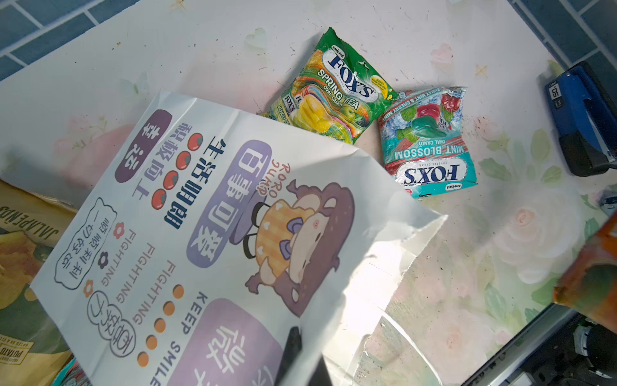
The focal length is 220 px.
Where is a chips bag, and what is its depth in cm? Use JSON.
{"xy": [48, 220], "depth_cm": 24.1}
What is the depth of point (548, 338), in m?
0.296
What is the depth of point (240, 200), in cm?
13.5
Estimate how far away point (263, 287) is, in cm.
11.4
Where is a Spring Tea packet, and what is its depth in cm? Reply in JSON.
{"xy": [337, 97], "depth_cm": 29.0}
